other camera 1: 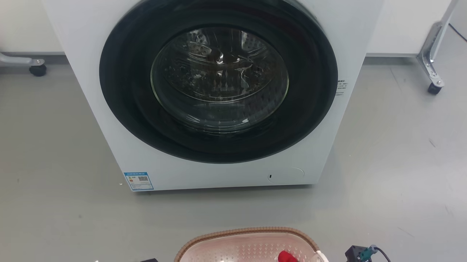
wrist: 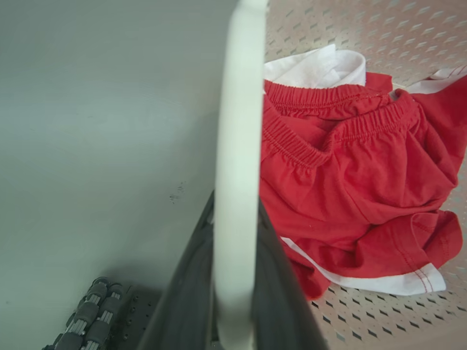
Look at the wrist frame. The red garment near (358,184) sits 187mm from the camera.
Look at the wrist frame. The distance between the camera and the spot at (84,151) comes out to 197mm.
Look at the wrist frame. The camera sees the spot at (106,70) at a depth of 197mm.
